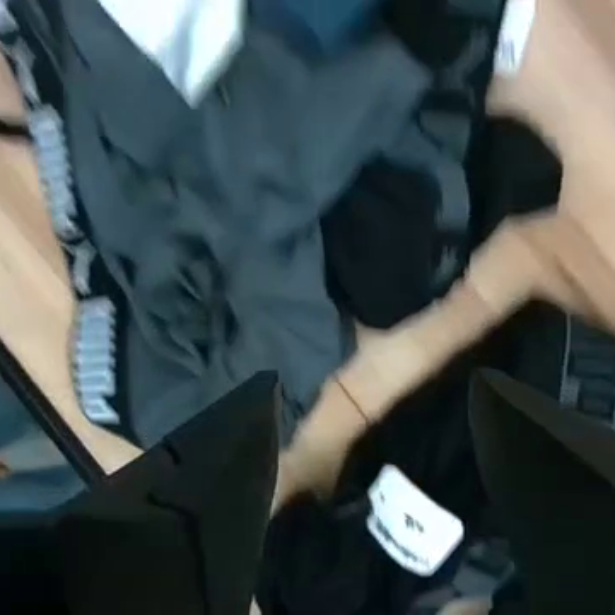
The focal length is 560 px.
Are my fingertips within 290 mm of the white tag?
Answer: Yes
